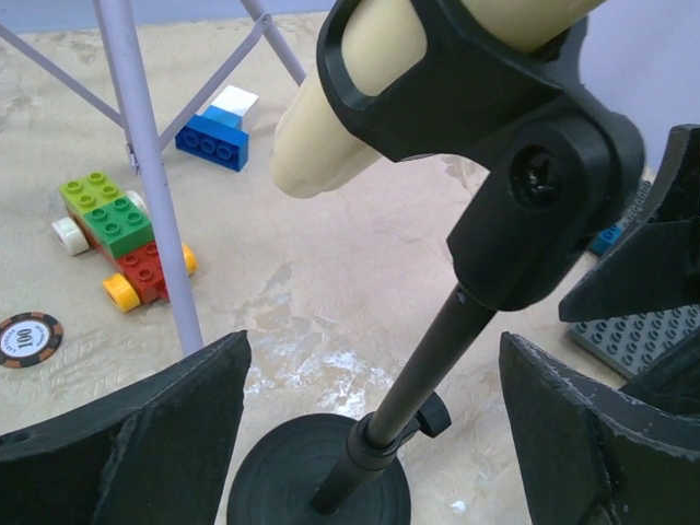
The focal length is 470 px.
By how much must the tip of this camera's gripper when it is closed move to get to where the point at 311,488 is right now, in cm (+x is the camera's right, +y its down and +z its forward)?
(-3.1, 11.5, 14.7)

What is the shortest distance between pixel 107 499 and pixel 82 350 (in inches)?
11.62

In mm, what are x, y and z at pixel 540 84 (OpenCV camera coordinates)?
(31, -29, 74)

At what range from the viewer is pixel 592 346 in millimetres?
396

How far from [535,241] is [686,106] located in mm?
670

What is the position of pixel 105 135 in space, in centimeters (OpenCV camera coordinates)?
(-22.2, -11.6, 45.3)

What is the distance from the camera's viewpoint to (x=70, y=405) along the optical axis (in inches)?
12.35

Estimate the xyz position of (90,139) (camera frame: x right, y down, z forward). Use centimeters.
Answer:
(-23.2, -11.0, 44.6)

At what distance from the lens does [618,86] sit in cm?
63.7

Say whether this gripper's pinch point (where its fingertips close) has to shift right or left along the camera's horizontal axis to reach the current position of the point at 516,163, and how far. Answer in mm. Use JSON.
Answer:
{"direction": "right", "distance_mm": 21}

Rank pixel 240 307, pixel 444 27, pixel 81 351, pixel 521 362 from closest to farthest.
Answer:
1. pixel 444 27
2. pixel 521 362
3. pixel 81 351
4. pixel 240 307

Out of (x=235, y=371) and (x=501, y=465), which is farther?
(x=501, y=465)

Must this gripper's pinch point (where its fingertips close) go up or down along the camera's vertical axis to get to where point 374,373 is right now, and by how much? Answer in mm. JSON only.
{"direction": "down", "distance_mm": 61}

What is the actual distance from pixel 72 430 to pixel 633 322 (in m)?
0.463

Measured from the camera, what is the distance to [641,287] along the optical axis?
0.797 feet

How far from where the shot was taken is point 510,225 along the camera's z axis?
3.25 inches

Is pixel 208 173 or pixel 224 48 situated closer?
pixel 208 173

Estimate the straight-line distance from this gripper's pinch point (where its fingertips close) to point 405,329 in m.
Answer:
0.248

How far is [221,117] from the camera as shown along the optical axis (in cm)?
45.2

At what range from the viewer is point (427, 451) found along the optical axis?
0.335m

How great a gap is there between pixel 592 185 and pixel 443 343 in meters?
0.068

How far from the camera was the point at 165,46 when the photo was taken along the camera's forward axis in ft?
1.803

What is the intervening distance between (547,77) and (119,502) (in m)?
0.099

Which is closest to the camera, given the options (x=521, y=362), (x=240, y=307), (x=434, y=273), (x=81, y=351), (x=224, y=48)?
(x=521, y=362)

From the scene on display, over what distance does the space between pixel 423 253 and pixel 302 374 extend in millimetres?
167

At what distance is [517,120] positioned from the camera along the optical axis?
0.082m

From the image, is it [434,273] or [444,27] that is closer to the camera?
[444,27]
